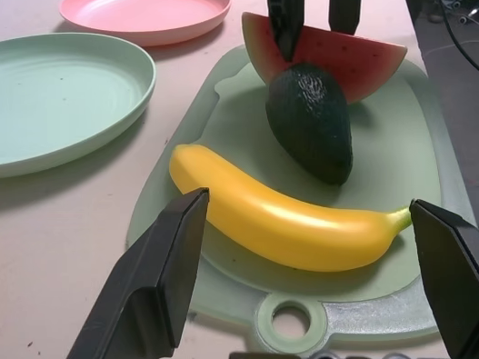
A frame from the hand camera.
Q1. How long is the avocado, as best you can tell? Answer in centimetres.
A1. 8.1 cm.

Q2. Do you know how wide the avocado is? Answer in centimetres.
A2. 5.4 cm.

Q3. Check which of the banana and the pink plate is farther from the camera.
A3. The pink plate.

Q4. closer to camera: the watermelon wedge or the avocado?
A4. The avocado.

